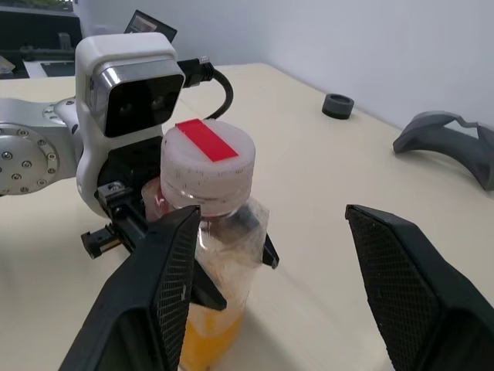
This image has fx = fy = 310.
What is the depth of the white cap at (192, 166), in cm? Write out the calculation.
Physical size ≈ 3.8 cm
Edge pixels: (160, 165), (252, 169)
Apparent size = √((252 − 160)² + (169 − 165)²) = 92 px
Distance from the camera = focal length × physical size ÷ apparent size = 310 × 3.8 ÷ 92 = 12.8 cm
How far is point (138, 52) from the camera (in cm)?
14.6
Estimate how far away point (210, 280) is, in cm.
13.8
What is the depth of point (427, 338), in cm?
6.2
